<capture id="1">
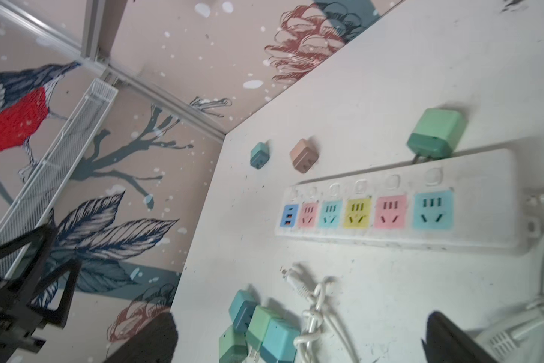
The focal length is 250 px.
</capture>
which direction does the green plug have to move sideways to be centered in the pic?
left

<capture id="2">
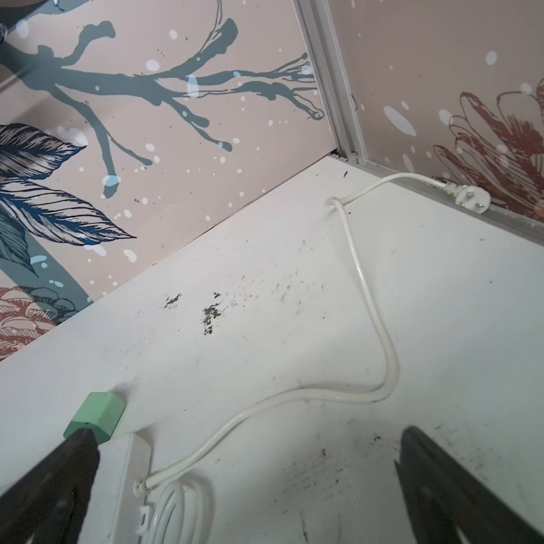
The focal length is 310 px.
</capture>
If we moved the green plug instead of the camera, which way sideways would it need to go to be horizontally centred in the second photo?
right

